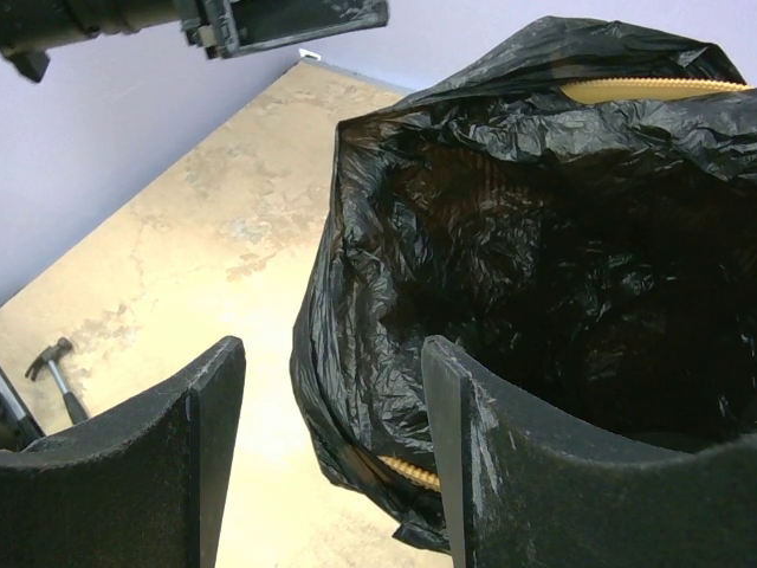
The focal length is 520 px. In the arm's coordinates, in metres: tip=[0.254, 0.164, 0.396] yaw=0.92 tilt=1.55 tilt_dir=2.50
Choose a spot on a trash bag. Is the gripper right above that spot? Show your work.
Trash bag: pixel (588, 237)
Spot straight below the gripper: (383, 494)
Offset right in the picture ~ 0.141 m
Offset up in the picture ~ 0.178 m
Picture right, in the arm's axes = (cos(yaw), sin(yaw)) = (cos(0.92), sin(0.92)) = (0.606, 0.796)
Picture up, in the arm's axes = (-sin(yaw), cos(yaw)) = (-0.796, 0.606)
Move = offset right * picture right + offset up * picture up = 0.141 * (0.606, 0.796) + 0.178 * (-0.796, 0.606) = (-0.056, 0.220) m
Goal = tip + move = (0.254, 0.164) + (-0.056, 0.220) = (0.198, 0.384) m
Length of the move = sqrt((-0.056)**2 + 0.220**2) = 0.227 m
Lined up (within 0.02 m)? 0.227 >= 0.02, so no
